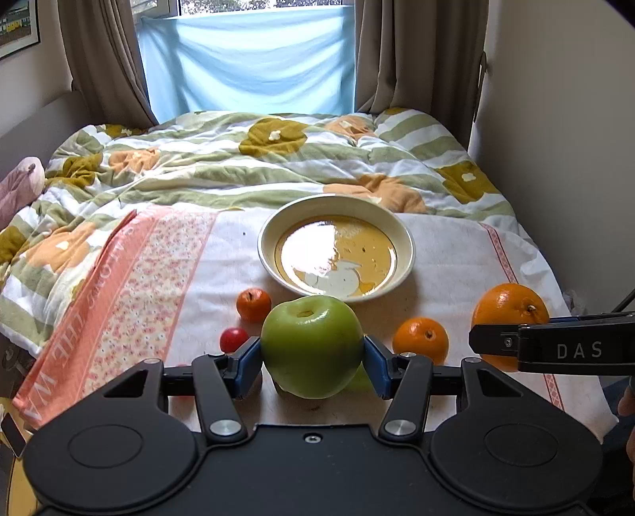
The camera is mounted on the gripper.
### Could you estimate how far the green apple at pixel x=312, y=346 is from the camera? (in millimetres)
124mm.

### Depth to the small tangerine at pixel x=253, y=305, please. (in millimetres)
316mm.

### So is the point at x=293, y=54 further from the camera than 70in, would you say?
No.

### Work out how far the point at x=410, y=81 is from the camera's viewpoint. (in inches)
40.7in.

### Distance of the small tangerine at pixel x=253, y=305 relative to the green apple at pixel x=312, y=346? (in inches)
8.0in.

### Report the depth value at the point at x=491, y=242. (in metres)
0.421m.

